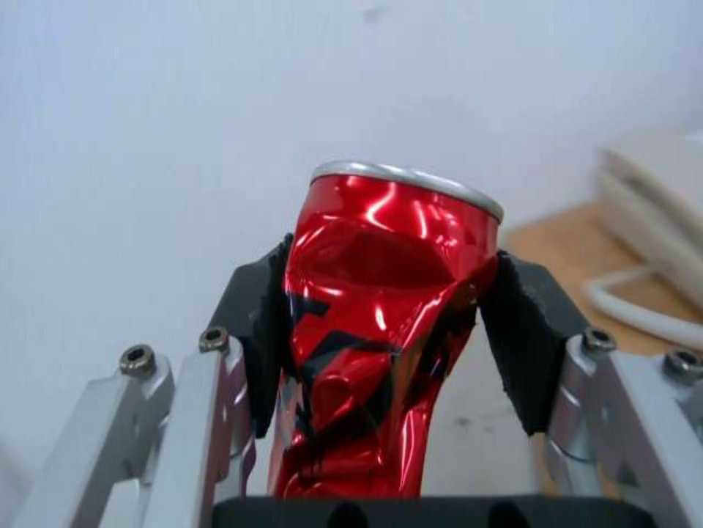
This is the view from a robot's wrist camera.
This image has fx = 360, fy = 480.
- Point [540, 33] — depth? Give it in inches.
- 18.0 inches
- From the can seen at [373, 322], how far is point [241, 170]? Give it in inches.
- 20.0 inches
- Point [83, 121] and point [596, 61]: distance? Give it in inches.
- 29.4 inches
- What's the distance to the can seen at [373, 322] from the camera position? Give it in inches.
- 3.7 inches
